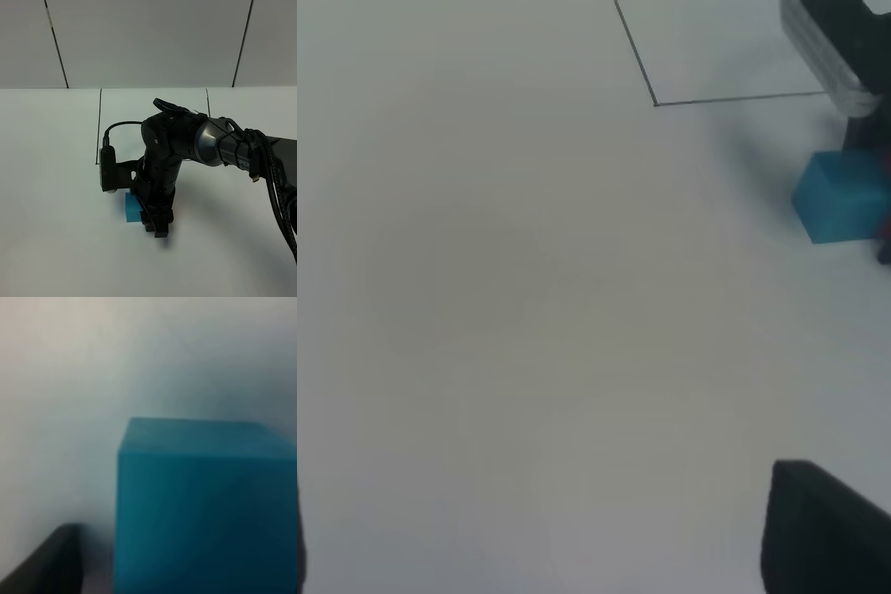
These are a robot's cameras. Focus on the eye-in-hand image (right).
[request] Depth reading at the cyan cube near column 841, row 200? In centimetres, please. Answer in JSON.
[reply] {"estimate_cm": 43.6}
[request] Is the cyan cube near column 841, row 200 to the gripper's left or to its right? Answer in JSON.
[reply] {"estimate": "right"}
